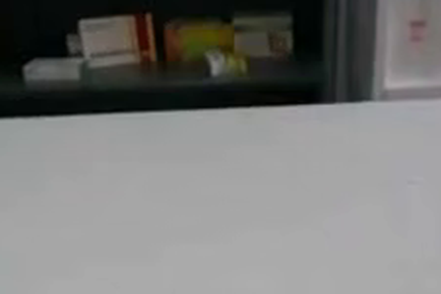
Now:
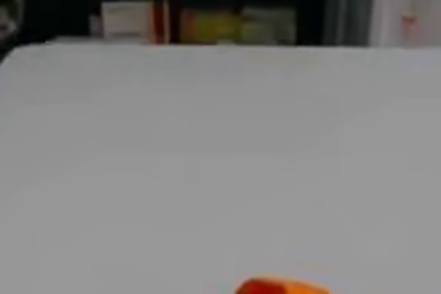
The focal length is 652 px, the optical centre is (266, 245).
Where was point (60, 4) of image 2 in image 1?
[35, 22]
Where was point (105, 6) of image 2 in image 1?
[82, 24]
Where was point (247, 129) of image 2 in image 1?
[204, 268]
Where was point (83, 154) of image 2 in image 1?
out of view
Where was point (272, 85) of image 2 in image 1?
[246, 176]
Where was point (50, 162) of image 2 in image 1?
out of view
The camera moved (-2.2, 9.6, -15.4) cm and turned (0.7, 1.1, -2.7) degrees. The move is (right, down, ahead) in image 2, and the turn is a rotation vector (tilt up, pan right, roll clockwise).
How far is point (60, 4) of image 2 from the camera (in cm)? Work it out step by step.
In image 1: (35, 22)
Lens distortion: small
With the camera's turn undone = (35, 22) rotated by (-0.7, -1.1, 2.7) degrees = (32, 18)
Disparity in x = 32 - 60 = -28 px
Pixels from centre = 32 - 266 = -234 px
Depth = (focal length * move right - pixels from centre * move ahead) / disparity = (652 * (-2.2) - (-234) * (-15.4)) / (-28) = (-1434.4 - 3603.6) / (-28) = -5038 / (-28) = 179.9 cm
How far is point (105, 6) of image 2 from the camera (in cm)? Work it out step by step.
In image 1: (82, 24)
Lens distortion: small
With the camera's turn undone = (82, 24) rotated by (-0.7, -1.1, 2.7) degrees = (80, 23)
Disparity in x = 80 - 105 = -25 px
Pixels from centre = 80 - 266 = -186 px
Depth = (focal length * move right - pixels from centre * move ahead) / disparity = (652 * (-2.2) - (-186) * (-15.4)) / (-25) = (-1434.4 - 2864.4) / (-25) = -4298.8 / (-25) = 172.0 cm
